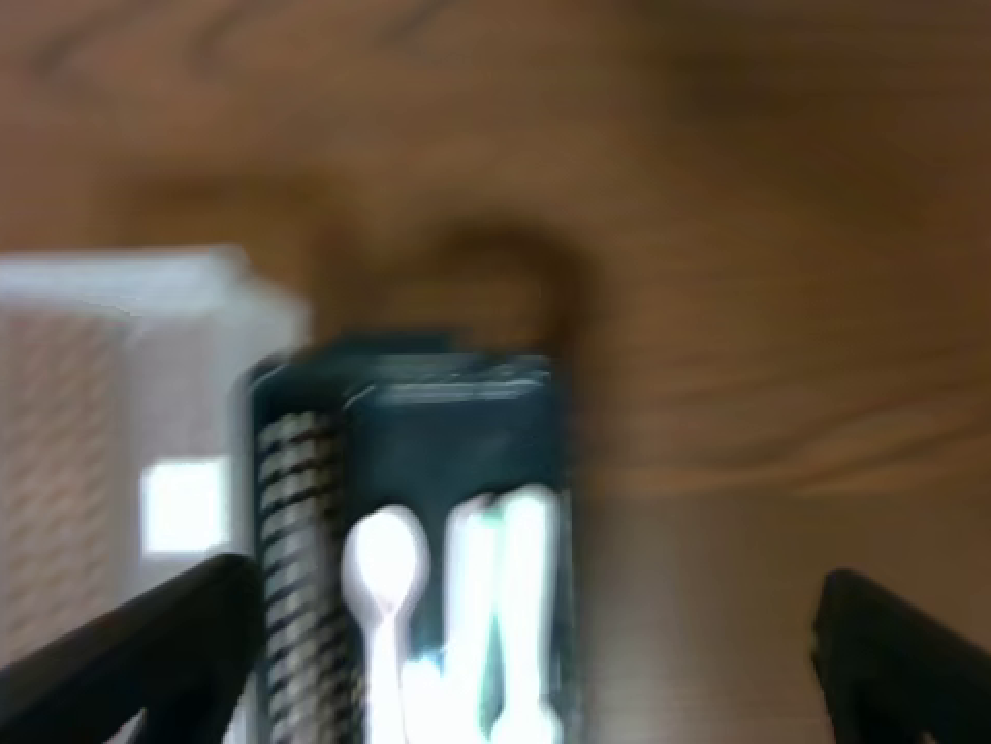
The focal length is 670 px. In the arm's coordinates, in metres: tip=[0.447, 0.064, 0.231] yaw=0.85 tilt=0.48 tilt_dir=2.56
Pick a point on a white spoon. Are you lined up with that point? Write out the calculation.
White spoon: at (385, 554)
Going straight down, the gripper lands at: (570, 462)
Offset right in the picture ≈ -0.092 m
Offset up in the picture ≈ -0.047 m
Picture right, in the arm's axes = (cos(yaw), sin(yaw)) = (cos(0.85), sin(0.85)) = (0.660, 0.751)
Picture up, in the arm's axes = (-sin(yaw), cos(yaw)) = (-0.751, 0.660)
Move = offset right · picture right + offset up · picture up = -0.092 · (0.660, 0.751) + (-0.047) · (-0.751, 0.660) = (-0.025, -0.100) m
New position = tip + move = (0.447, 0.064) + (-0.025, -0.100) = (0.422, -0.036) m
Length of the move = √((-0.025)² + (-0.100)²) = 0.103 m
Lined up (within 0.02 m)? 0.103 ≥ 0.02, so no
